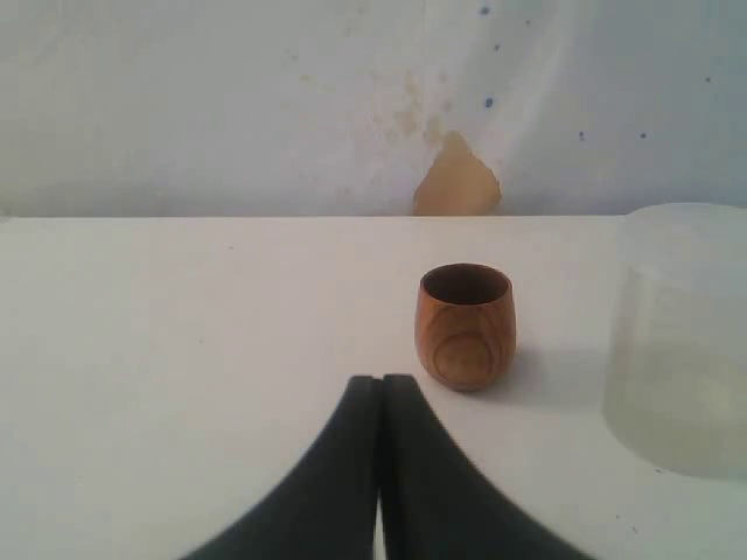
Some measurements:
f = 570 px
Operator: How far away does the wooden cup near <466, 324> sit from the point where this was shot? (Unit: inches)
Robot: I'd say 15.6 in.
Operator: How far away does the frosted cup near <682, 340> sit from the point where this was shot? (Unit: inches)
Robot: I'd say 12.6 in.
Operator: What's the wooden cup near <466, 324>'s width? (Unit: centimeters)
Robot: 7.4 cm
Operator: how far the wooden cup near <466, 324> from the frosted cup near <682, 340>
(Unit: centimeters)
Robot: approx 13.1 cm
